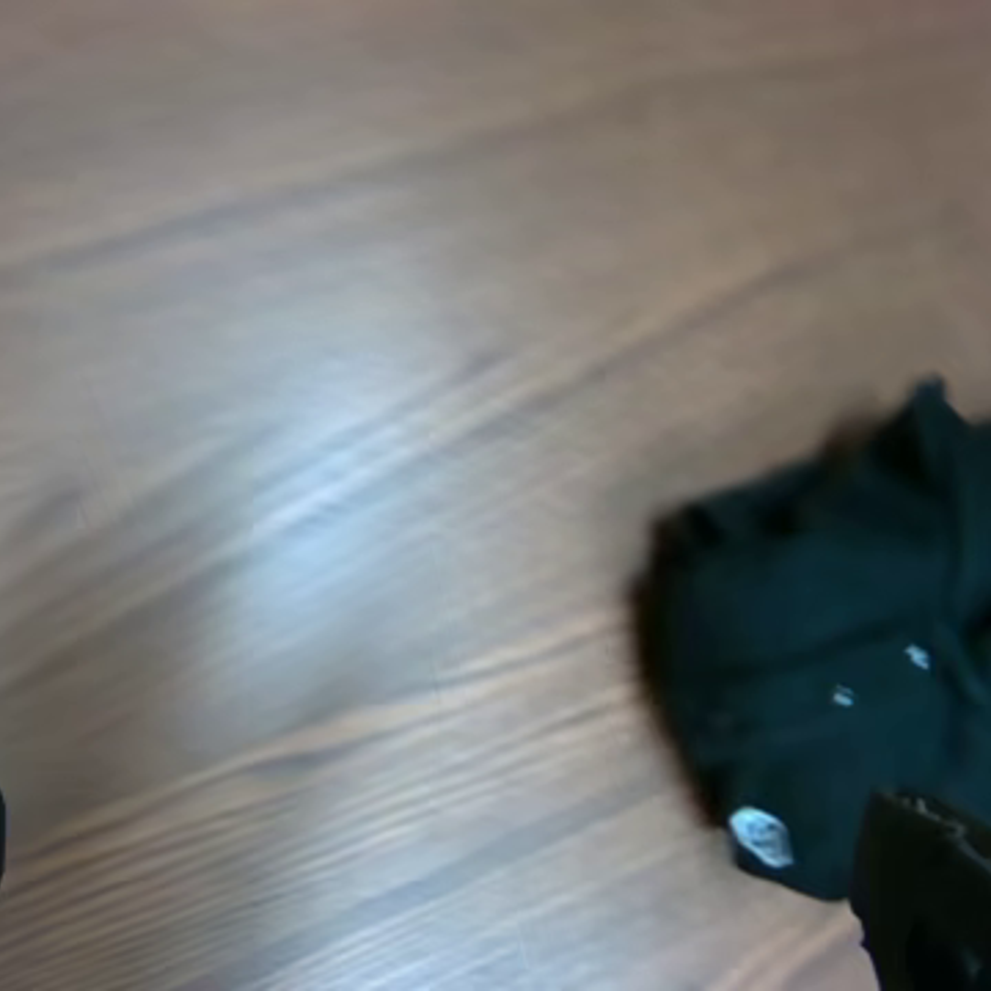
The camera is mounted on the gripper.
The sideways and vertical offset from the gripper's axis to the small white logo located at (763, 838) is 0.131 meters to the right and 0.203 meters down.
The lateral correction needed for the black garment located at (898, 645) is to the right.
